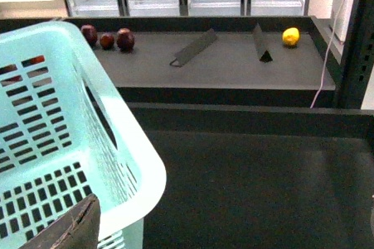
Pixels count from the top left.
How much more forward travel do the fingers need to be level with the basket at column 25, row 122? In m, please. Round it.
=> 0.30 m
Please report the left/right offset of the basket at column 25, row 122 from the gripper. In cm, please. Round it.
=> 24 cm left
